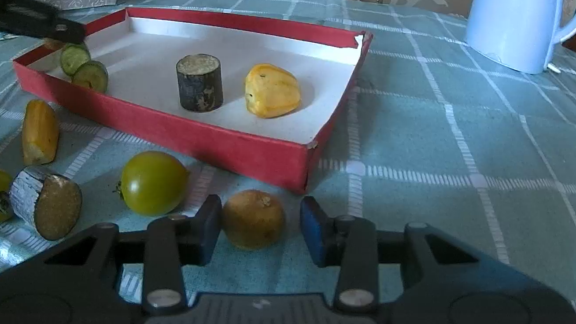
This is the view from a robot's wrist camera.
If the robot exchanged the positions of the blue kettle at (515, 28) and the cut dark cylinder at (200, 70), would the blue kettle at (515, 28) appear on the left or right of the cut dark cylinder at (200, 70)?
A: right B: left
B
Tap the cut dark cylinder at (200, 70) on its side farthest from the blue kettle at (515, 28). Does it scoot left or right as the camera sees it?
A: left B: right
B
